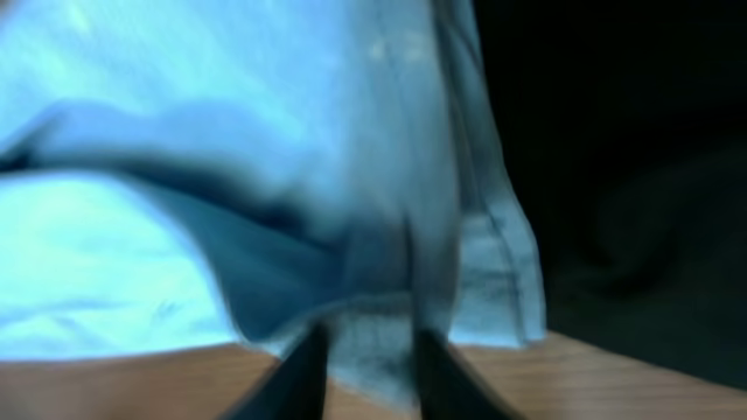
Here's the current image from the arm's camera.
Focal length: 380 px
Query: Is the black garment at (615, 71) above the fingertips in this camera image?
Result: yes
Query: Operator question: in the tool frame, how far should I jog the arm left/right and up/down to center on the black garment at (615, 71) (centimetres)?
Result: right 5.8 cm / up 6.4 cm
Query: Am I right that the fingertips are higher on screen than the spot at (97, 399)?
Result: yes
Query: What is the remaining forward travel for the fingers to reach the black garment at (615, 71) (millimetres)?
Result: roughly 23 mm
